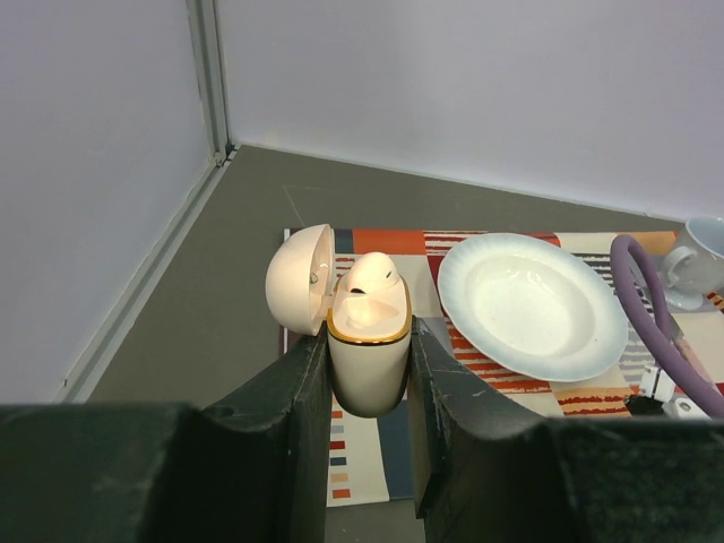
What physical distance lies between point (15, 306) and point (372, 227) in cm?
38.6

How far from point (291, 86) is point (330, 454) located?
1.693 feet

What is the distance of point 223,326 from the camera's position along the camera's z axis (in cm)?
45.5

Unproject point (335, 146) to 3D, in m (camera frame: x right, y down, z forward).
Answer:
(-0.052, -0.202, 0.709)

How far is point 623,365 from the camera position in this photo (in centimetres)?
47.8

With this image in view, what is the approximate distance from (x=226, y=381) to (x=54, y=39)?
1.050ft

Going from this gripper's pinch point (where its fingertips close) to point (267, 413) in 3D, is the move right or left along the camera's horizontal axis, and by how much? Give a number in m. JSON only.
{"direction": "left", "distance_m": 0.018}

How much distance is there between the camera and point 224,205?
58.5 cm

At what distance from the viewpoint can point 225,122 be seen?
69.2 cm

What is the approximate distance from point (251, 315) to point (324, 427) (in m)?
0.38

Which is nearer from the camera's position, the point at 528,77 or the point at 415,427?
the point at 415,427

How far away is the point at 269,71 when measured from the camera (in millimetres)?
639

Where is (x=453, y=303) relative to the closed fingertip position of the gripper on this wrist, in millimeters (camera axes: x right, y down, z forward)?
(89, 14, 315)

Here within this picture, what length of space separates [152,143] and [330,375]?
0.52 meters

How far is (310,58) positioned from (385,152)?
0.581 feet

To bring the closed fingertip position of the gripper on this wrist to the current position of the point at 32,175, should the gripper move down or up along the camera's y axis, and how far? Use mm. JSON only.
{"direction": "up", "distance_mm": 97}

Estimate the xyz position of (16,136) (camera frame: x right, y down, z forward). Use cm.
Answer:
(-26.7, -10.3, 33.3)

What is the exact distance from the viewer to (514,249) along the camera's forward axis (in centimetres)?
54.1

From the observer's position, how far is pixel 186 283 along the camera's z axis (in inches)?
19.16

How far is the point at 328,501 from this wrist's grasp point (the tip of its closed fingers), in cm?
25.9

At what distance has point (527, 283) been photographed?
531mm

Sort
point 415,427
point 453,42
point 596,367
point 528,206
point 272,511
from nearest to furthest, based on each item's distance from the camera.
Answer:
point 272,511, point 415,427, point 596,367, point 453,42, point 528,206

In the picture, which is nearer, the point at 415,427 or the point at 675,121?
the point at 415,427

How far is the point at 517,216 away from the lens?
2.132 ft

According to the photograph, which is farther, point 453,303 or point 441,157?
point 441,157

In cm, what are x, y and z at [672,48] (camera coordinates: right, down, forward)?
(39.0, -28.7, 55.9)

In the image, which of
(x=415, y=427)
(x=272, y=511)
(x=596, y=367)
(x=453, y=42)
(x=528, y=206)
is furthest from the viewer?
(x=528, y=206)
